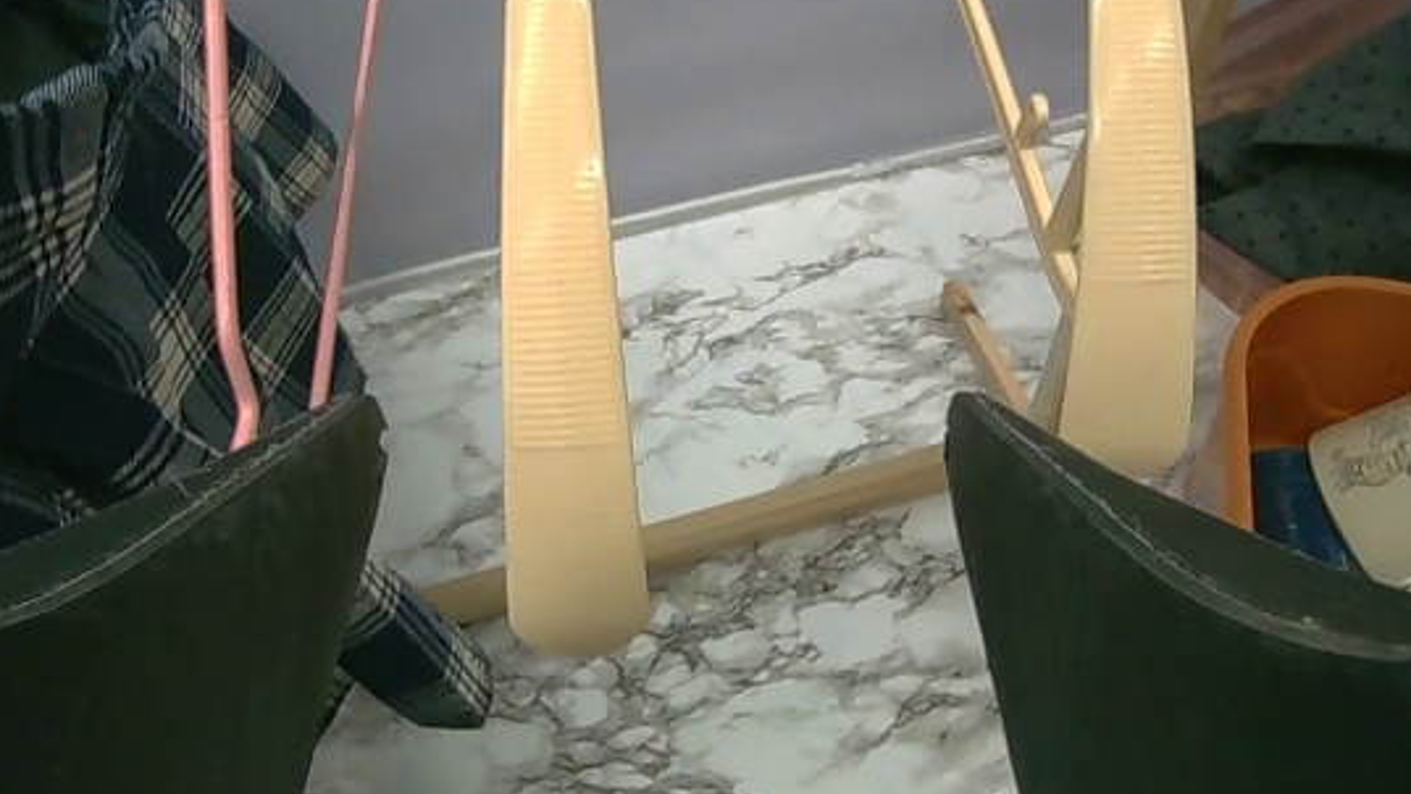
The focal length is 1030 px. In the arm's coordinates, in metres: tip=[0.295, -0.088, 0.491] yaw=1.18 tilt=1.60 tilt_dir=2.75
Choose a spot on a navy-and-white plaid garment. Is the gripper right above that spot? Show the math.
Navy-and-white plaid garment: at (9, 251)
Where the gripper would land: below the picture
Error right in the picture ~ -0.147 m
Error up in the picture ~ 0.070 m
Picture right, in the arm's axes = (cos(yaw), sin(yaw)) = (cos(1.18), sin(1.18)) = (0.381, 0.925)
Picture up, in the arm's axes = (-sin(yaw), cos(yaw)) = (-0.925, 0.381)
Move = error right * picture right + error up * picture up = -0.147 * (0.381, 0.925) + 0.070 * (-0.925, 0.381) = (-0.121, -0.109) m
New position = tip + move = (0.295, -0.088) + (-0.121, -0.109) = (0.174, -0.197) m
Distance to move = sqrt((-0.121)**2 + (-0.109)**2) = 0.163 m
Lined up (within 0.02 m)? 0.163 >= 0.02, so no
